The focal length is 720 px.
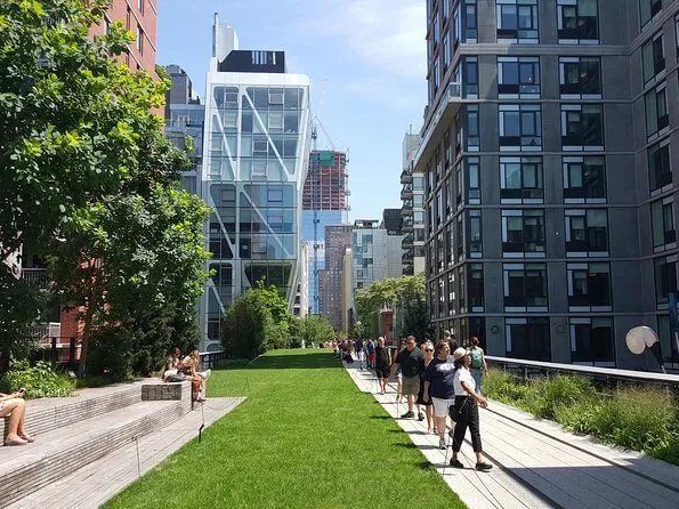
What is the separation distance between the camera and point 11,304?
12001mm

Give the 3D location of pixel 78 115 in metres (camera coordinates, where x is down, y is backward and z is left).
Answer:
(-2.40, -12.36, 4.53)

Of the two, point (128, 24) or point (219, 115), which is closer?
point (128, 24)

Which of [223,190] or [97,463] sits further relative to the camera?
[223,190]

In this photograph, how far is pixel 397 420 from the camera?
620 inches

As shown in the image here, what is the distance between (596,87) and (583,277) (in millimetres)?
12119

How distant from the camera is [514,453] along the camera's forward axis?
11505 mm

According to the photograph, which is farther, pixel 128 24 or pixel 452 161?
pixel 452 161

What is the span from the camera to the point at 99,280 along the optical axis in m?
21.2

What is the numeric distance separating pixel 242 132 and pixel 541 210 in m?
39.9

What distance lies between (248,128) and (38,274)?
5015 centimetres

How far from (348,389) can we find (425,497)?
55.2ft

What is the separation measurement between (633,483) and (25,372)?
39.2 ft

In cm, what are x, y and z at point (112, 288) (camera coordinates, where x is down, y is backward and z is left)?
(91, -1920, 611)

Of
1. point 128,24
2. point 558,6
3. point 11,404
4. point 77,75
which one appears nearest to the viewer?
point 11,404

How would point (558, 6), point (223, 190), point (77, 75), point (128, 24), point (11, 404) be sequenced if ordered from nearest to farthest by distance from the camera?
point (11, 404)
point (77, 75)
point (128, 24)
point (558, 6)
point (223, 190)

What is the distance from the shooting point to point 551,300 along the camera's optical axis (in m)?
44.1

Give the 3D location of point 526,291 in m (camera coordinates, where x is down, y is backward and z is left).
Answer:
(2.28, -44.28, -11.51)

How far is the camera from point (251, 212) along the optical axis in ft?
244

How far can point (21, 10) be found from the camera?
1192 centimetres

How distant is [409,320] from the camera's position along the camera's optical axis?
4778 centimetres

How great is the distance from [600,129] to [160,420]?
126 ft

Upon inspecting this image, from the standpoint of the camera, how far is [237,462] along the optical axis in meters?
10.3
